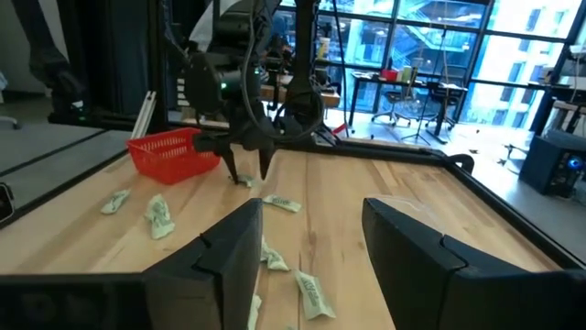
- By how much, and which way, is the red basket at <168, 160> off to the side of the gripper? Tell me briefly.
- I'd say 21 centimeters left.
- How far in the gripper's pointing direction does the red basket at <168, 160> lie beyond the fingertips? Tell me briefly.
- About 36 centimeters.
